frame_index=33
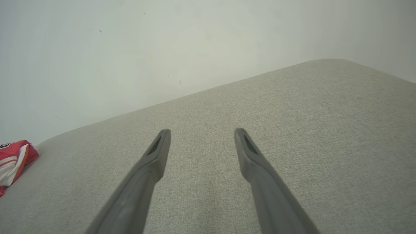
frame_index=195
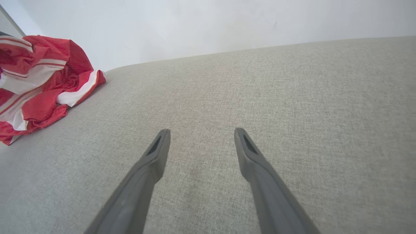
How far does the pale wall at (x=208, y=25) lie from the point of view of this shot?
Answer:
Looks like 19.7 inches.
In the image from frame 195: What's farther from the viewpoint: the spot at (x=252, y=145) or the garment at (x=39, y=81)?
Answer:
The garment at (x=39, y=81) is farther.
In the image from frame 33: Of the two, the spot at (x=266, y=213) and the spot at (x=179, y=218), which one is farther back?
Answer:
Probably the spot at (x=179, y=218).
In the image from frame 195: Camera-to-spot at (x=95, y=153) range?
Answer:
Depth: 7.8 inches.
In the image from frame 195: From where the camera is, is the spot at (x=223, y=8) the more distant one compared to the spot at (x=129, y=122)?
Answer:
Yes.
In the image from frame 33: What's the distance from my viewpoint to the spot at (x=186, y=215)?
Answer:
6.9 inches, roughly.
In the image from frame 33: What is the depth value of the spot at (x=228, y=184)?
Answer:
It's 7.5 inches away.
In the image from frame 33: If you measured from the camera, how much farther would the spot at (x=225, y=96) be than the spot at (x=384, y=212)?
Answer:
The spot at (x=225, y=96) sits 9.6 inches further back.
